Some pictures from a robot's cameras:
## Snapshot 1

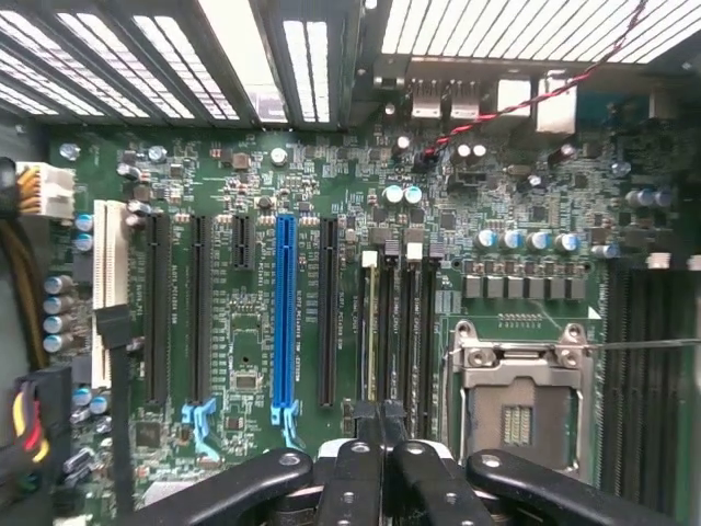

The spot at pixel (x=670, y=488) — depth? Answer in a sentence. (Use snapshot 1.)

The spot at pixel (x=670, y=488) sits 21.6 centimetres from the camera.

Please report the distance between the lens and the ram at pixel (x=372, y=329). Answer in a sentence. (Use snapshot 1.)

The ram at pixel (x=372, y=329) has a depth from the camera of 21.0 centimetres.

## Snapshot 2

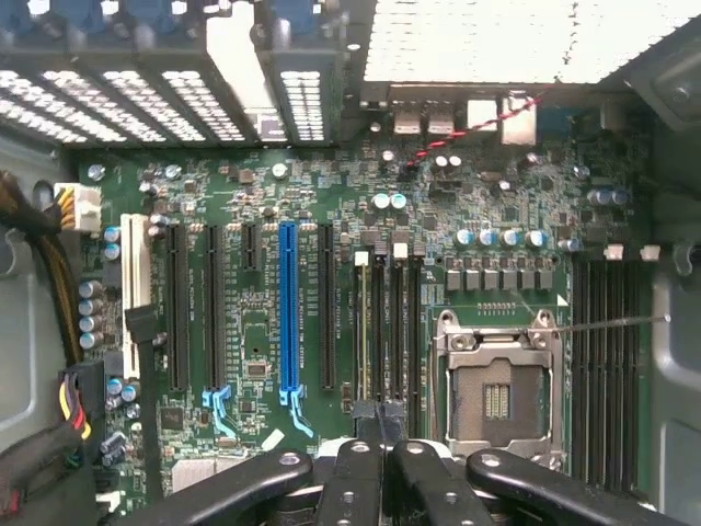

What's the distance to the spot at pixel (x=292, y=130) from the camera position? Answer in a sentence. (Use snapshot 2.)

From the lens, the spot at pixel (x=292, y=130) is about 21.0 centimetres away.

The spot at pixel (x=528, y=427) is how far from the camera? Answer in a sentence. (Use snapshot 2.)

In camera coordinates, the spot at pixel (x=528, y=427) has a depth of 24.3 centimetres.

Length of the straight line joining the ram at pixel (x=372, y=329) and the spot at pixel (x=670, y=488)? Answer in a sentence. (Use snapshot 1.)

The distance from the ram at pixel (x=372, y=329) to the spot at pixel (x=670, y=488) is 17.2 centimetres.

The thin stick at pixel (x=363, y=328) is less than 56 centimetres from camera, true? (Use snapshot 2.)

yes

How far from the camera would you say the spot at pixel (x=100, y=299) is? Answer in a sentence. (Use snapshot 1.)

The spot at pixel (x=100, y=299) lies at roughly 19.4 centimetres from the camera.

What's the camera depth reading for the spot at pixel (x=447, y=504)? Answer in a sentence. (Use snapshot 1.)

The depth of the spot at pixel (x=447, y=504) is 8.1 centimetres.

